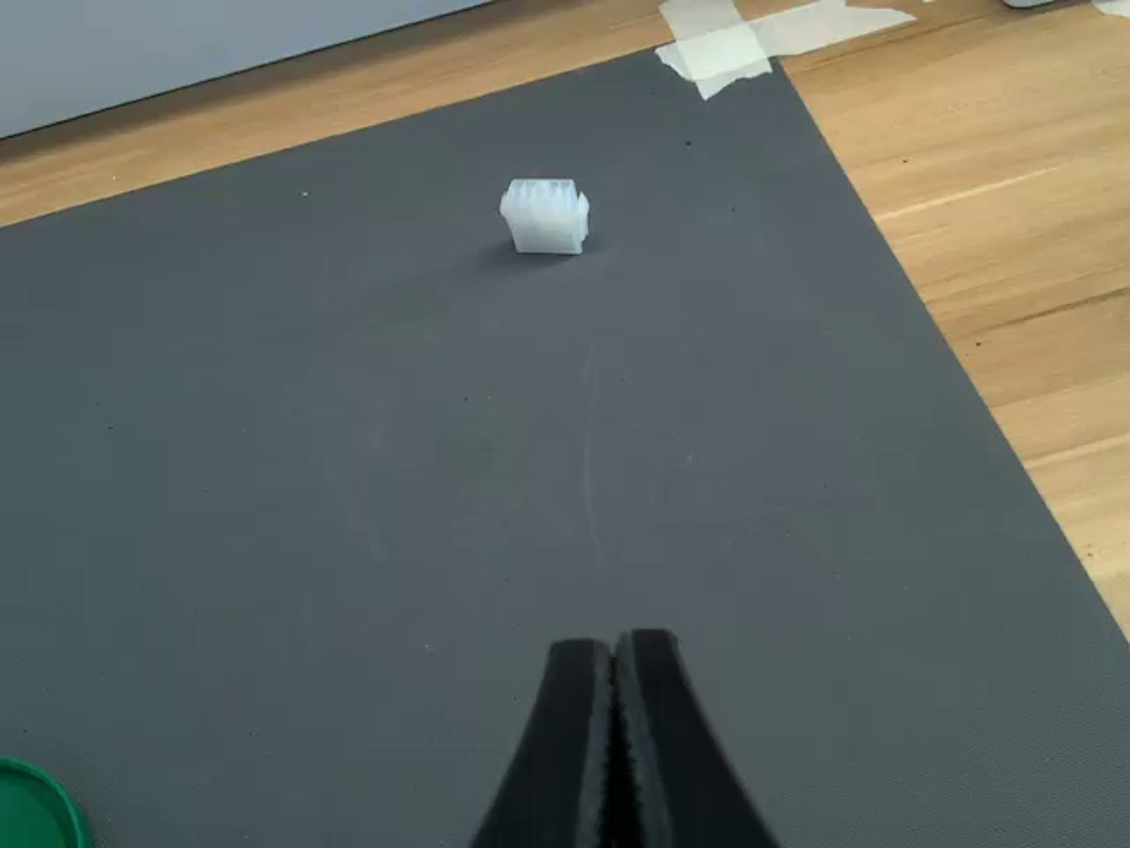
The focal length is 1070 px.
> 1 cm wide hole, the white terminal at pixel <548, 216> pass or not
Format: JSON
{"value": false}
